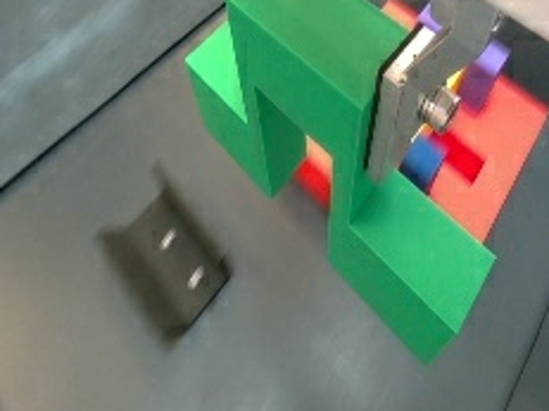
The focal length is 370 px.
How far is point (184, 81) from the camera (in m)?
0.532
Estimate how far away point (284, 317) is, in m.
0.398
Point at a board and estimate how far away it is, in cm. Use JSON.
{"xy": [512, 146], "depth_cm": 42.2}
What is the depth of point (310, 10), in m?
0.130
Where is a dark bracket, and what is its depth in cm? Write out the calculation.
Location: (167, 255)
Edge pixels: (135, 218), (203, 312)
Apparent span = √((203 − 135)² + (312 − 218)²) = 116 px
True span ≈ 12.1 cm
Distance from the camera = focal length × true span ÷ apparent span = 370 × 12.1 ÷ 116 = 38.6 cm
